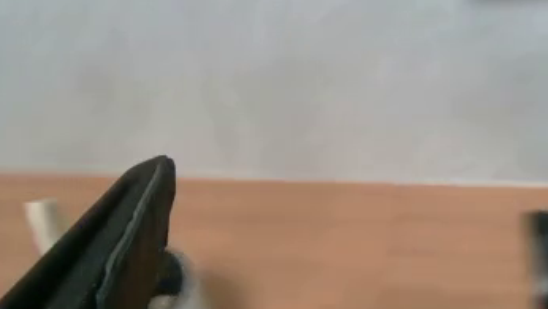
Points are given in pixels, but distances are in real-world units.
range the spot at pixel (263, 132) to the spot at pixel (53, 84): 41.3 centimeters.
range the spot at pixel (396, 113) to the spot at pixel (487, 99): 13.8 centimeters.
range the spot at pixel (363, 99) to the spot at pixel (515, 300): 37.3 centimeters.
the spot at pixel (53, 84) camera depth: 101.3 centimeters.
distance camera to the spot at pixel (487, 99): 74.1 centimeters.
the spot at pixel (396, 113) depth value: 80.3 centimeters.
